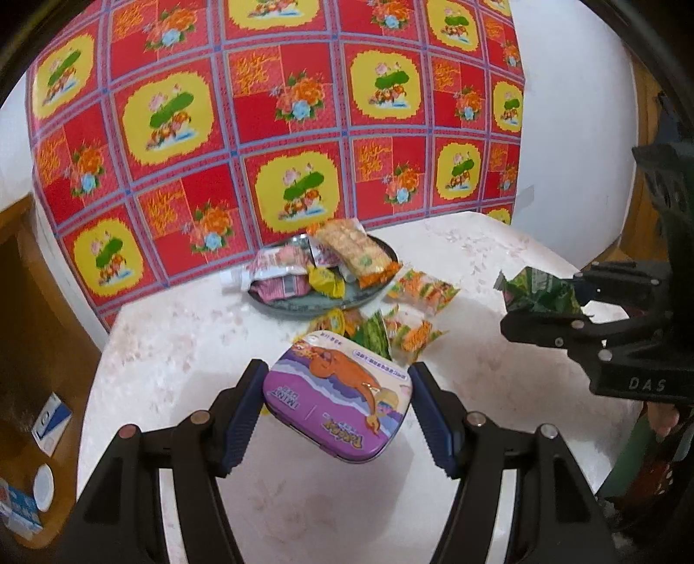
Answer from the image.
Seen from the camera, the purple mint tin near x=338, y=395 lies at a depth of 3.9 inches.
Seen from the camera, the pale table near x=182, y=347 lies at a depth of 9.2 inches.
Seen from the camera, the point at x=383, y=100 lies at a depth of 11.6 inches.
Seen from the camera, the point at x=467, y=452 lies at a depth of 2.5 inches.
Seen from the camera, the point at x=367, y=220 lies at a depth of 15.7 inches.
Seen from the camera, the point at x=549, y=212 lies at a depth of 22.9 inches.
